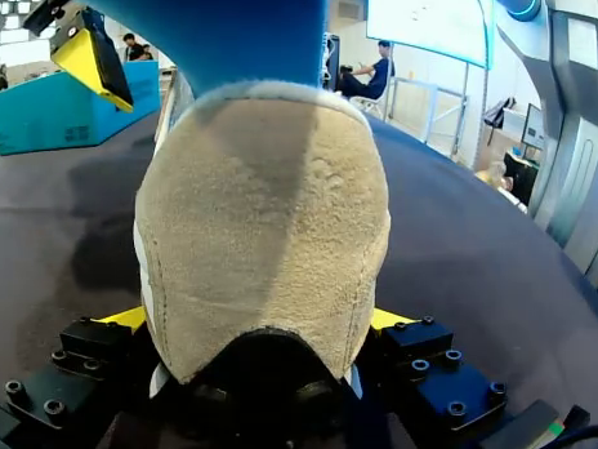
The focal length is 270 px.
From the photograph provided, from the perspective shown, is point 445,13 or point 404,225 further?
point 445,13

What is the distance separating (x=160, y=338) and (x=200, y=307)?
18 millimetres

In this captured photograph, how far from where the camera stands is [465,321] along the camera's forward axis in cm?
14.8

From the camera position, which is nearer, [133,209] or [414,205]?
[133,209]

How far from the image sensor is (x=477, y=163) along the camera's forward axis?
2.586m

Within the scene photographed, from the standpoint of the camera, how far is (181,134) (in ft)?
0.182

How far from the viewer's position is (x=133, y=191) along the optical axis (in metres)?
0.239

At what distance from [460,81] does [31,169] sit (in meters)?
3.629

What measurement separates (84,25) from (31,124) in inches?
17.31

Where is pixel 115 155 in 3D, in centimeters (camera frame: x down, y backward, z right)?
(-9.7, -31.7, -26.1)

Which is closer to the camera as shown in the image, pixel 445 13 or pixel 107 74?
pixel 107 74

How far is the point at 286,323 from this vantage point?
64 millimetres

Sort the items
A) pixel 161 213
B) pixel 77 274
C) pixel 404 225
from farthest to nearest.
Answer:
1. pixel 404 225
2. pixel 77 274
3. pixel 161 213

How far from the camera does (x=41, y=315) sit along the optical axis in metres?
0.100

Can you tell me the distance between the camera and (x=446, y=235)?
235 mm

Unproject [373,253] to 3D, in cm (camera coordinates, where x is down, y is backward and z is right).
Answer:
(0.8, -7.0, 2.0)

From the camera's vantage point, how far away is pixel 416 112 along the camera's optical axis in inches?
138.08

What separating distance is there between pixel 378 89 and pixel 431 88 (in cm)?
73.5

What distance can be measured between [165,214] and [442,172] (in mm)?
438

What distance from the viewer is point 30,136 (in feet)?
0.971

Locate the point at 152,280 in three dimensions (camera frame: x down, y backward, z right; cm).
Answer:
(1.5, -6.1, -3.6)

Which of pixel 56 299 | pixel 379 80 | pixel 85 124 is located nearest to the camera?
pixel 56 299

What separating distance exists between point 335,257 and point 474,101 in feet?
11.603
